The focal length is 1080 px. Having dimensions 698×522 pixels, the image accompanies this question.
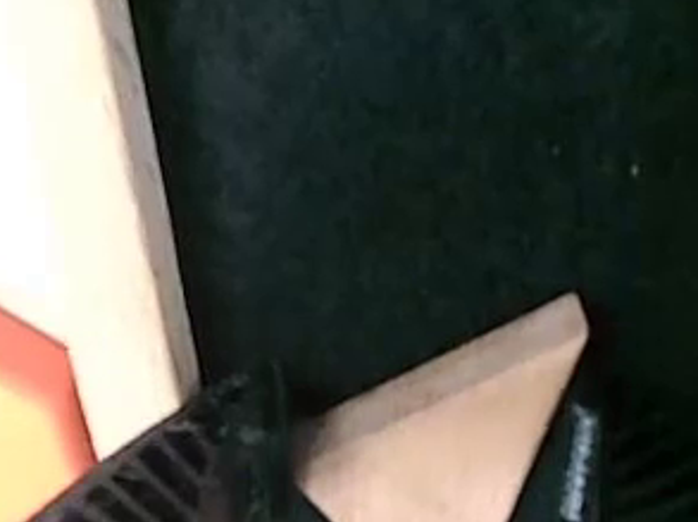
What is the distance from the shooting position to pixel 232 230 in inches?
4.20

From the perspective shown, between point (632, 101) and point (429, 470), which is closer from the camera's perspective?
point (632, 101)

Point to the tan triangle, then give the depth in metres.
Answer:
(441, 492), 0.121 metres

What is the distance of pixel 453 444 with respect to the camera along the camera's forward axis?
0.116 m

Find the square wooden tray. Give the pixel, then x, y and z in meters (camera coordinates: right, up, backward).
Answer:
(120, 179), at (-0.021, 0.007, -0.097)

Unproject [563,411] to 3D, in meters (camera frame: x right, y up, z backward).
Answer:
(0.023, -0.016, -0.116)

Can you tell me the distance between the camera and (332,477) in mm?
121

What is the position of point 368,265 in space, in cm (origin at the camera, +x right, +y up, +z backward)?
(0.2, 0.0, -10.9)

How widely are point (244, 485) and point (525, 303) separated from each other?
0.036 metres

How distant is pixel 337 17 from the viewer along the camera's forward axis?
9.4 centimetres

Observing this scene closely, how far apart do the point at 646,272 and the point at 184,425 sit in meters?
0.049

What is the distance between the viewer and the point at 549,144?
0.101 m

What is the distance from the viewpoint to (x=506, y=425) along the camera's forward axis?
0.375ft

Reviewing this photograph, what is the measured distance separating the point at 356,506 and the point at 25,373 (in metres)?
0.040

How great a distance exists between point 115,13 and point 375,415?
0.051 metres

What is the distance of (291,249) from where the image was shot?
0.108 meters

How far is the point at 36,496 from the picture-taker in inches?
4.59
